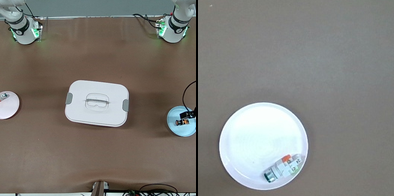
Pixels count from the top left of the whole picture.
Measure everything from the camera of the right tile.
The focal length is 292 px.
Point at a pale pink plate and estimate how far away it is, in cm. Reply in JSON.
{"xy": [256, 143], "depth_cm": 61.7}
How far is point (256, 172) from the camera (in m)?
0.63
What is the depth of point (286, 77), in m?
0.60
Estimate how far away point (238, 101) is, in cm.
61.0
